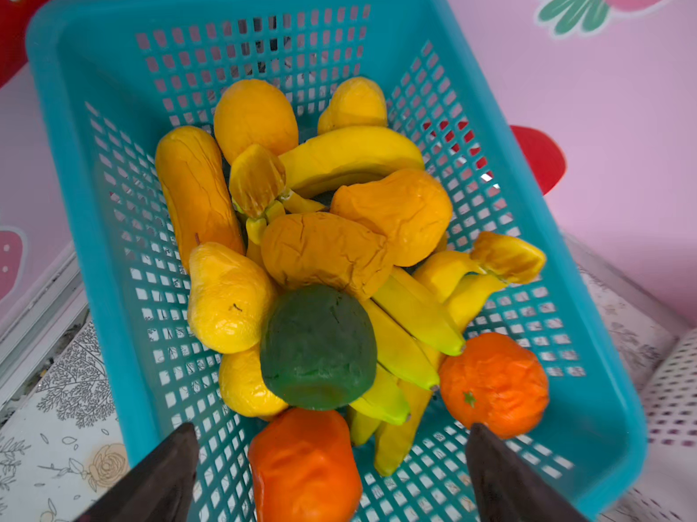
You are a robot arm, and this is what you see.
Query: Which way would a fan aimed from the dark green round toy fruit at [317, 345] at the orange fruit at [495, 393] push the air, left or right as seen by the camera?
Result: right
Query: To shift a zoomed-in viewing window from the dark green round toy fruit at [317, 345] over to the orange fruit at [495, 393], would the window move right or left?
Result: right
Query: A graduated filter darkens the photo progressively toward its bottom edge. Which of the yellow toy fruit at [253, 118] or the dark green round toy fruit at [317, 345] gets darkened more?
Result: the dark green round toy fruit
